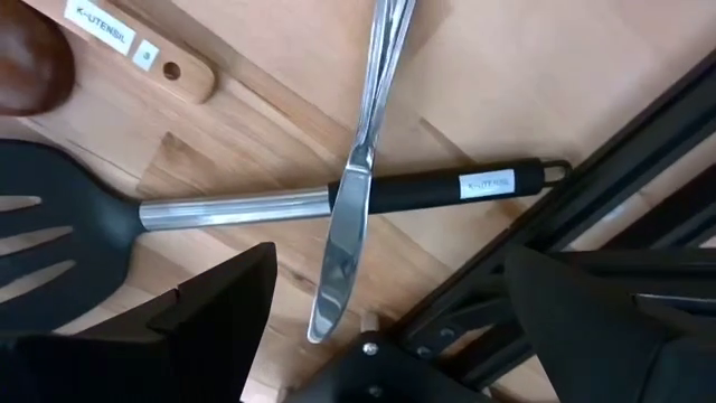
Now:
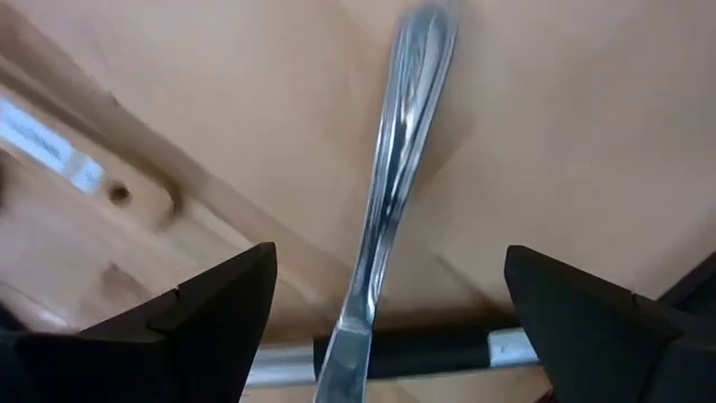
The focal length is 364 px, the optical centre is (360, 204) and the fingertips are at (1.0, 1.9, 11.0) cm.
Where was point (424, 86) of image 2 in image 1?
out of view
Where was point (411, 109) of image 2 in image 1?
[396, 5]
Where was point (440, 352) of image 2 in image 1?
[422, 191]
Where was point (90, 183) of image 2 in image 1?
[148, 61]
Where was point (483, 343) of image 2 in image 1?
[457, 184]
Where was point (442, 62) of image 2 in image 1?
out of view
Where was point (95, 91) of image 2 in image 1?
out of view
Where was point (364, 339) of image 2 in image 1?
[364, 185]
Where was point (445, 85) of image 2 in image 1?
out of view
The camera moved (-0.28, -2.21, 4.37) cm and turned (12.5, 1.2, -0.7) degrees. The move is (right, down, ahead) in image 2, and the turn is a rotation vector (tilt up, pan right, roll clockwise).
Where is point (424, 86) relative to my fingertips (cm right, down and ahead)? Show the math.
Same point in image 1: out of view, so can't triangulate
Depth: about 12.0 cm
Right of the camera = (x - centre x) * depth / focal length = (424 - 360) * 12.0 / 364 = 2.1 cm
Down from the camera = (y - centre y) * depth / focal length = (86 - 204) * 12.0 / 364 = -3.9 cm
Offset = (right, down, depth) - fingertips = (2.1, -3.9, 12.0) - (1.0, 1.9, 11.0) = (1.1, -5.8, 1.0) cm
Would the fingertips close on that exact spot? no
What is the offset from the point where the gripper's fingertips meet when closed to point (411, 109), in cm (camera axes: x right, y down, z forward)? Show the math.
Same point in image 1: (396, 5)
Lens distortion: too large to triangulate
Depth: about 12.1 cm
Right of the camera = (x - centre x) * depth / focal length = (411 - 360) * 12.1 / 364 = 1.7 cm
Down from the camera = (y - centre y) * depth / focal length = (109 - 204) * 12.1 / 364 = -3.2 cm
Offset = (right, down, depth) - fingertips = (1.7, -3.2, 12.1) - (1.0, 1.9, 11.0) = (0.7, -5.1, 1.1) cm
Would the fingertips close on that exact spot? no
